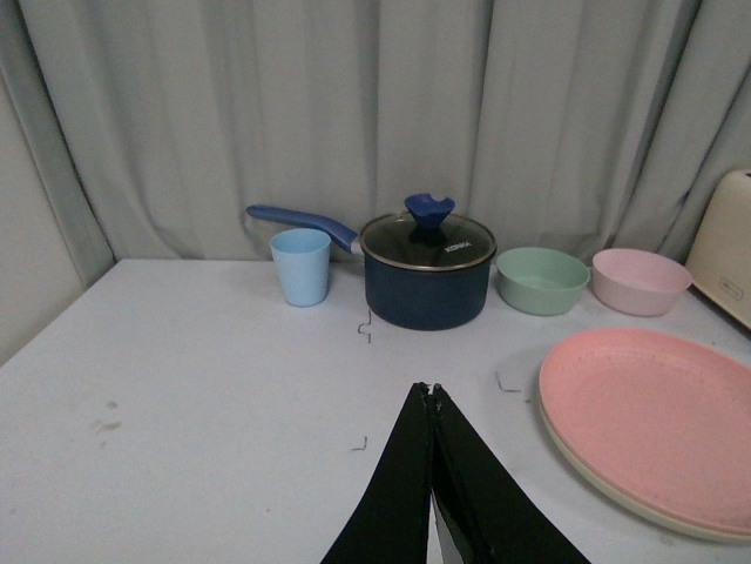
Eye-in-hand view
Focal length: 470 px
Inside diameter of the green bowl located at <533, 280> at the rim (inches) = 4.4 in
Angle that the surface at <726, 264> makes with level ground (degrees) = 89°
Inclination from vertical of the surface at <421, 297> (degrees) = 6°
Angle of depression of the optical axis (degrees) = 30°
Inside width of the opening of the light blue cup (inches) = 2.7 in
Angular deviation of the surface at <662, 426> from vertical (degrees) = 89°
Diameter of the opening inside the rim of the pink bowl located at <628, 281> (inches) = 4.4 in
